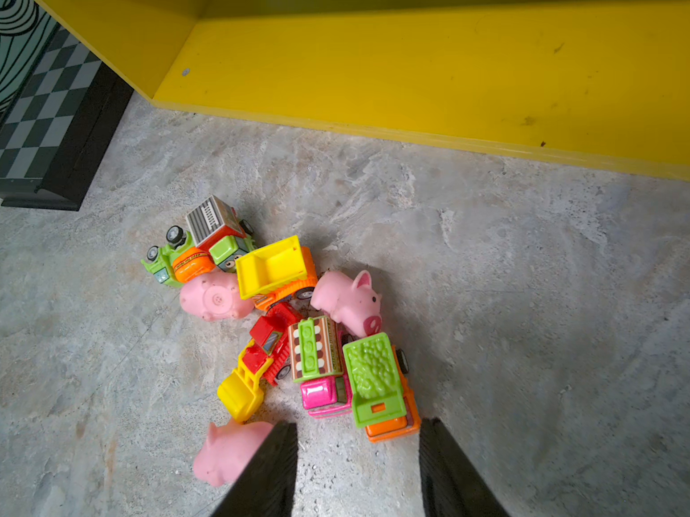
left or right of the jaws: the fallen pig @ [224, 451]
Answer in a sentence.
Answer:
The fallen pig @ [224, 451] lies to the gripper's left.
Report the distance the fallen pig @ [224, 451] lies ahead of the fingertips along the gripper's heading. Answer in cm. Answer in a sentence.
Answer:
Looking down the gripper's axis, the fingertips are behind the fallen pig @ [224, 451] by 3.8 cm.
